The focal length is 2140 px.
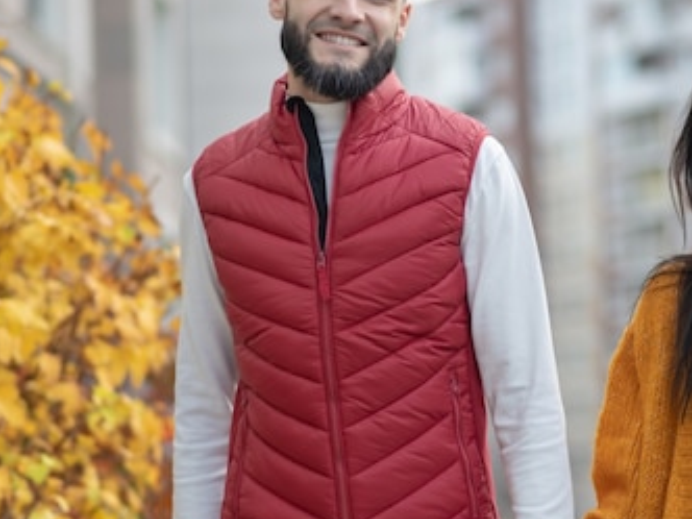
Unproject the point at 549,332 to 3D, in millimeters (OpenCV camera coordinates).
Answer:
(374, 134, 3944)

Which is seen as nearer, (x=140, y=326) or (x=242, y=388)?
(x=242, y=388)

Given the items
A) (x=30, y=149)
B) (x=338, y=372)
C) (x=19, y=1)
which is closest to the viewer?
(x=338, y=372)

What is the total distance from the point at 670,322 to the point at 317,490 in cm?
78

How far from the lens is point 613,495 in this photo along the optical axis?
414 cm

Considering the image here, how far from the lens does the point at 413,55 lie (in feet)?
125

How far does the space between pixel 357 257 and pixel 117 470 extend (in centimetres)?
276

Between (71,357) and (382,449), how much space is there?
2120mm

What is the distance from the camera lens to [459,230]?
13.0 ft

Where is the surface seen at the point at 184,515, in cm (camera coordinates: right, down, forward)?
(-31, 50, 415)

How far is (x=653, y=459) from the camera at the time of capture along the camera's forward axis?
13.3 feet

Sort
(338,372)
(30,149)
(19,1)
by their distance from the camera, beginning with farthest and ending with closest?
1. (19,1)
2. (30,149)
3. (338,372)

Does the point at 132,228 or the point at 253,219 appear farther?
the point at 132,228

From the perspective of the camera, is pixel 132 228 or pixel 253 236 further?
pixel 132 228

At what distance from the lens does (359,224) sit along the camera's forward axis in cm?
393

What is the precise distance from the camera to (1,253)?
5338 mm

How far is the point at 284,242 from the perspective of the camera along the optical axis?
397cm

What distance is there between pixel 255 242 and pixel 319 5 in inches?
18.0

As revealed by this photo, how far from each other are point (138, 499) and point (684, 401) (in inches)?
85.3

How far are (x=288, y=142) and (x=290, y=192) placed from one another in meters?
0.10

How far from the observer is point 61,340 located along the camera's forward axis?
5.75 metres

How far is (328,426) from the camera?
386 centimetres

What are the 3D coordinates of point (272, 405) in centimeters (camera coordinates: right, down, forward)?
(-14, 27, 395)
